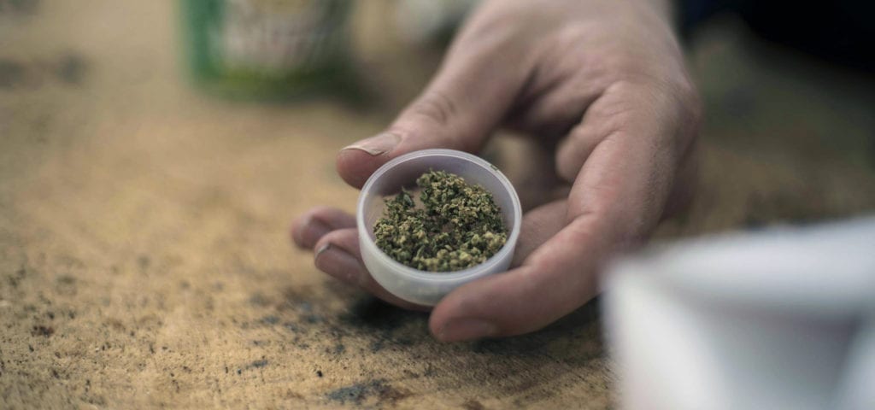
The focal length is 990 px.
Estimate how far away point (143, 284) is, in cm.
27.8
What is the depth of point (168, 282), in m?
0.28
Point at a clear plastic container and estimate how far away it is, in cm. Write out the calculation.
Position in the image: (407, 178)
Endpoints: (370, 272), (498, 171)
Size in pixels = √((498 - 370)² + (272 - 171)²) = 163 px
Physical size ≈ 4.2 cm
Depth = focal length × physical size / size in pixels = 990 × 4.2 / 163 = 25.5 cm
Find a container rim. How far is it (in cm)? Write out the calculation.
Position in the image: (441, 274)
Endpoints: (357, 213), (521, 220)
Size in pixels = √((521 - 357)² + (220 - 213)²) = 164 px
Physical size ≈ 4.1 cm
Depth = focal length × physical size / size in pixels = 990 × 4.1 / 164 = 24.7 cm
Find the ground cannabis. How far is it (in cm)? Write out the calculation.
Position in the image: (442, 225)
Endpoints: (373, 228), (502, 221)
Size in pixels = √((502 - 373)² + (228 - 221)²) = 129 px
Physical size ≈ 3.3 cm
Depth = focal length × physical size / size in pixels = 990 × 3.3 / 129 = 25.3 cm
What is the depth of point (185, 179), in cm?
34.1
